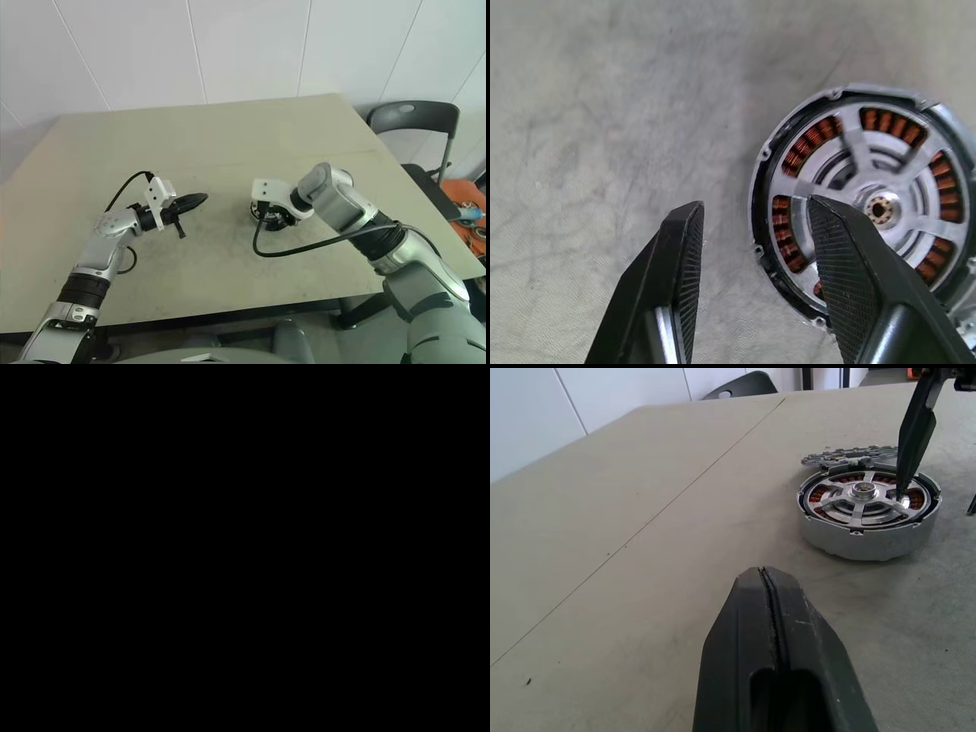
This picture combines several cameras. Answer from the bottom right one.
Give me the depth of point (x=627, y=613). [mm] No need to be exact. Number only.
206
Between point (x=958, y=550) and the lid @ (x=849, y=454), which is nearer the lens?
point (x=958, y=550)
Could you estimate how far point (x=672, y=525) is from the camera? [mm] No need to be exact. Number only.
281
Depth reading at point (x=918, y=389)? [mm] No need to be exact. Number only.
183
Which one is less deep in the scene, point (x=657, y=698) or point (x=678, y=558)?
point (x=657, y=698)
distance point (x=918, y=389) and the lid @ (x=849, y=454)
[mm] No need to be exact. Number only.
98
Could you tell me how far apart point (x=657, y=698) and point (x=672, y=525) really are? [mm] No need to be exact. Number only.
161
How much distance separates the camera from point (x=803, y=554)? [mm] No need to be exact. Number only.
218
